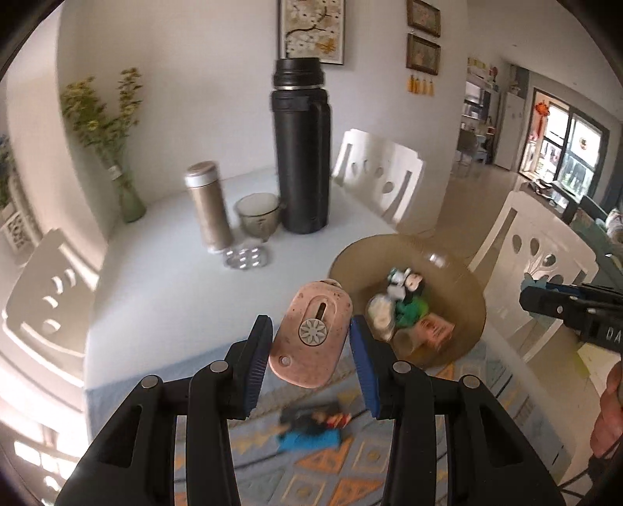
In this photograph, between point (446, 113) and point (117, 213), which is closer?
point (117, 213)

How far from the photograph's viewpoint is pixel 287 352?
0.110m

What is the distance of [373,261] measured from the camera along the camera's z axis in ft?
1.420

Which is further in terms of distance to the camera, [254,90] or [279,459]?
[254,90]

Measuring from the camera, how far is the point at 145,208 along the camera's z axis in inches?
26.85

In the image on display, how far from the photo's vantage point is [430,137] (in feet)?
3.653

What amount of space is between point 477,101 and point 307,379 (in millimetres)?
5177

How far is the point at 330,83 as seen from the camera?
74.2cm

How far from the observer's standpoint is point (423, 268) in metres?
0.422

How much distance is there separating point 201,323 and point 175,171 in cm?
60.0

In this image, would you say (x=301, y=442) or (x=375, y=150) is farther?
(x=375, y=150)

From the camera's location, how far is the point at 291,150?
420 millimetres

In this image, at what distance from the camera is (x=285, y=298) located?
0.423 m

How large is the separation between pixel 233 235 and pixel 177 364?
1.093ft

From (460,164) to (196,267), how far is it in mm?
4207

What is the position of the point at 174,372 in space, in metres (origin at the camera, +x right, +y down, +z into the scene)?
(-0.212, 0.177, 0.304)

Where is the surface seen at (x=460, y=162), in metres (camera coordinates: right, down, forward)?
(2.567, -1.644, 3.209)
